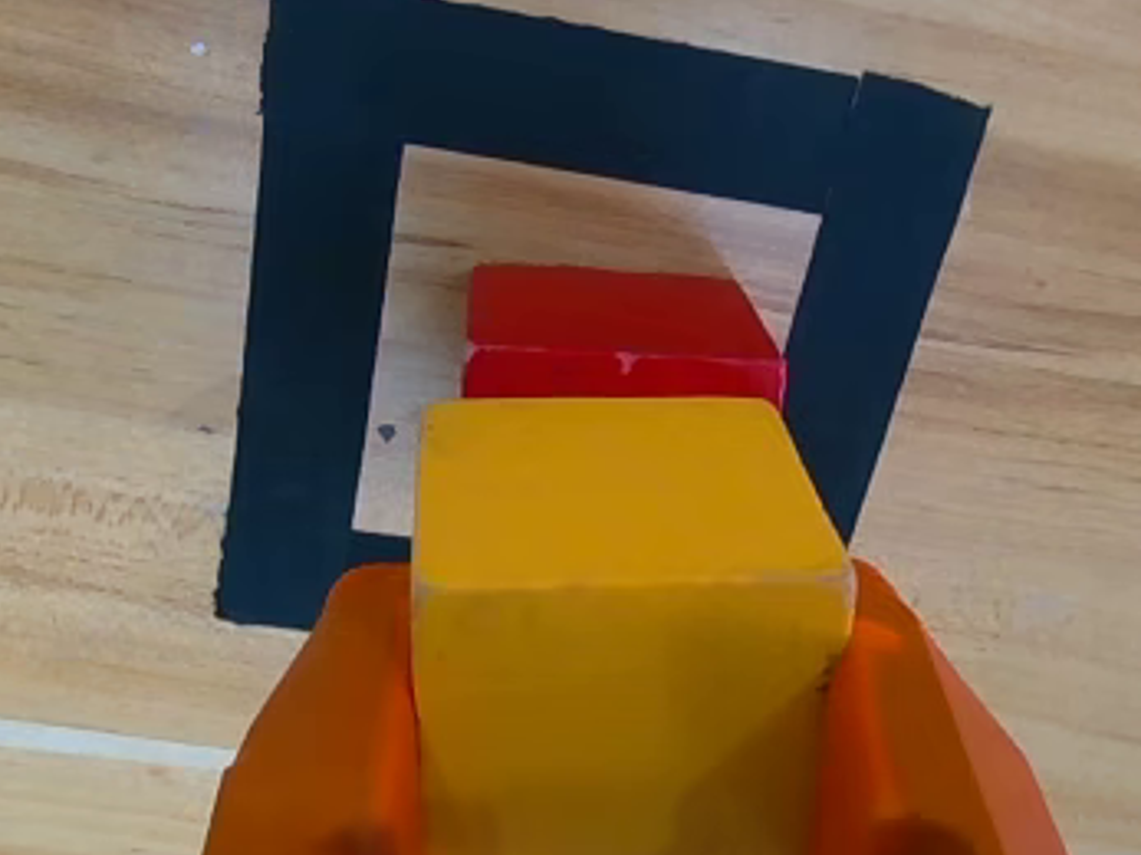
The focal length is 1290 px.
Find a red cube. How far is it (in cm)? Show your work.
Pixel: (547, 330)
Edges: (469, 329), (772, 339)
Span in pixels = sqrt((772 - 469)**2 + (339 - 329)**2) = 303 px
True span ~ 3.9 cm
Depth = focal length * true span / span in pixels = 1290 * 3.9 / 303 = 16.6 cm
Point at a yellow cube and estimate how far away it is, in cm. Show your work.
Pixel: (629, 560)
Edges: (412, 657), (836, 657)
Span in pixels = 836 - 412 = 424 px
True span ~ 3.8 cm
Depth = focal length * true span / span in pixels = 1290 * 3.8 / 424 = 11.6 cm
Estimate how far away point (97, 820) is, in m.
0.234
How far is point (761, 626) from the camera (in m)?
0.113
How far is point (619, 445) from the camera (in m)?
0.131
